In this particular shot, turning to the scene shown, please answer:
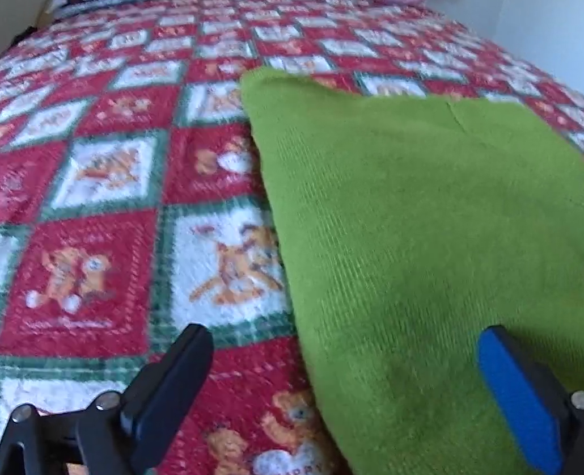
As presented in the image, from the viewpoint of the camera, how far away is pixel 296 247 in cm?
14.3

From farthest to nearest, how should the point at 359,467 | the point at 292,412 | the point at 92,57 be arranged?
the point at 92,57 > the point at 292,412 > the point at 359,467

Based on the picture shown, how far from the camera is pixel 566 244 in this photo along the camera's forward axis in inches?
5.29

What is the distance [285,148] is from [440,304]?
0.114 meters

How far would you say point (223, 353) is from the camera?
131 mm

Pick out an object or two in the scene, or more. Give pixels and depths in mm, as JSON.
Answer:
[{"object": "folded green knit sweater", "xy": [426, 242], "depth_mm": 129}]

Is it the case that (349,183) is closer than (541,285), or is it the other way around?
(541,285)

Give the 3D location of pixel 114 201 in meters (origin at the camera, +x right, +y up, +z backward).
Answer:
(-0.108, 0.021, -0.190)

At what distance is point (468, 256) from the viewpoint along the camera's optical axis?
0.125 metres

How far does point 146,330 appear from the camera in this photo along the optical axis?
136 mm

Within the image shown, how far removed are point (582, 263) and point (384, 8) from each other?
984mm

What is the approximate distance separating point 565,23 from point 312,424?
185.0cm

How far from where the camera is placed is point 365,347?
4.11 inches

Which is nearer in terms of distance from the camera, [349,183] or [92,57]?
[349,183]

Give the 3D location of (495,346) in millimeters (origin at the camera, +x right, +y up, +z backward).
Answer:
(61, -34, -89)

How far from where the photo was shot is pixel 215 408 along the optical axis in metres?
0.114

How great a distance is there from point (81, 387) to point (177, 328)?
0.165ft

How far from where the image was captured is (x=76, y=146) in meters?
0.227
